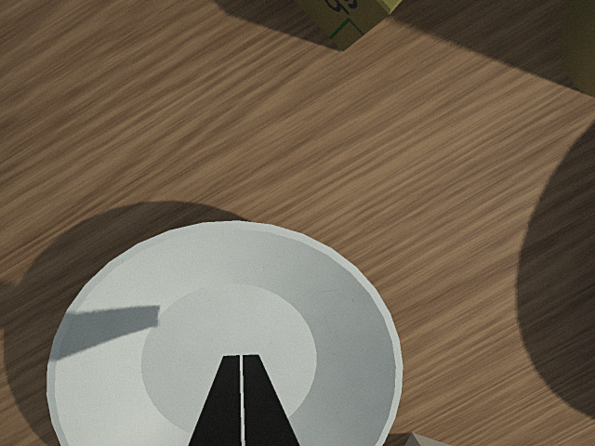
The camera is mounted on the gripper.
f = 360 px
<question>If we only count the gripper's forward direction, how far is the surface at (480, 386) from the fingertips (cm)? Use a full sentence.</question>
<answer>Moving straight along its axis, the tool tip reaches the level of the surface at (480, 386) after 4.0 cm.</answer>
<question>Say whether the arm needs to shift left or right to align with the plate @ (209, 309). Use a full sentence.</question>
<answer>With respect to the fingers, the plate @ (209, 309) is located on the left.</answer>
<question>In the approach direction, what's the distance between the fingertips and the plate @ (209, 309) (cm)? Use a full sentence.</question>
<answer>Ignoring sideways offset, the plate @ (209, 309) is ahead of the fingertips along the approach axis by 3.3 cm.</answer>
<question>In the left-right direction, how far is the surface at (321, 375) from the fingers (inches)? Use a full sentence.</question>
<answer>The TCP must translate sideways to align with the surface at (321, 375), by 1.5 in right.</answer>
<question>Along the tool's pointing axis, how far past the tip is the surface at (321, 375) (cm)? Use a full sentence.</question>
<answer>Along the gripper's pointing direction, the surface at (321, 375) lies ahead of the fingertips by 3.2 cm.</answer>
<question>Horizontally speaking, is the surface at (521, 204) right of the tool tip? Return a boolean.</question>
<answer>True</answer>
